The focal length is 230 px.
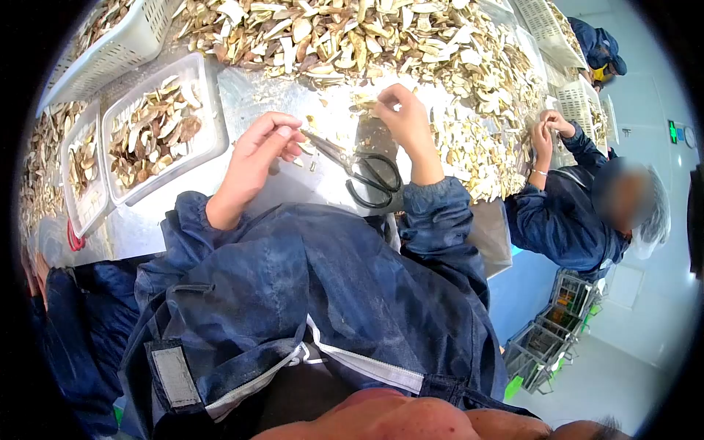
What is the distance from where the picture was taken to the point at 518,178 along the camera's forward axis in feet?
1.87

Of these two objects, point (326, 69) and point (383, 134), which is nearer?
point (326, 69)

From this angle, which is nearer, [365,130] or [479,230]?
[365,130]

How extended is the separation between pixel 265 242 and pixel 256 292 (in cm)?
4.7

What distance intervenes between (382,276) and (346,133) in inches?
10.42

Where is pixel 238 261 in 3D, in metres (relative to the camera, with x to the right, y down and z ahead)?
(-0.119, 0.038, 0.187)

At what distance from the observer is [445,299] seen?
0.23 meters

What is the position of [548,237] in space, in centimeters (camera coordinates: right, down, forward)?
(53.7, 4.6, 49.5)

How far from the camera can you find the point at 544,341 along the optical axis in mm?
2029

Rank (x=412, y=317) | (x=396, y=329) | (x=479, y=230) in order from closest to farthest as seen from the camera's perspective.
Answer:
(x=396, y=329) < (x=412, y=317) < (x=479, y=230)

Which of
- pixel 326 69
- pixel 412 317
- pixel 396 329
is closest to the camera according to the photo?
pixel 396 329

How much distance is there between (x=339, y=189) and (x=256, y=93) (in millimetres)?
232

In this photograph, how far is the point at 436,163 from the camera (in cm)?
33.2

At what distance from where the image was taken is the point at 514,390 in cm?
165.6

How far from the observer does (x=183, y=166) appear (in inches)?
10.78

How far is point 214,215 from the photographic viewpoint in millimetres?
238

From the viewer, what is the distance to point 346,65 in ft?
1.05

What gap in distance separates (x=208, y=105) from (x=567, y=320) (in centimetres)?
408.2

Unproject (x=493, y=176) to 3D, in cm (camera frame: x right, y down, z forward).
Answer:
(33.5, -11.6, 51.3)

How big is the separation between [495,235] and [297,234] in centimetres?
80.3

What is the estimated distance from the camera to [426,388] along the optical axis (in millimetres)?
123

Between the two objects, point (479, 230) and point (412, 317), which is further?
point (479, 230)

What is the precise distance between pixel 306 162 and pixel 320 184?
4.7 centimetres
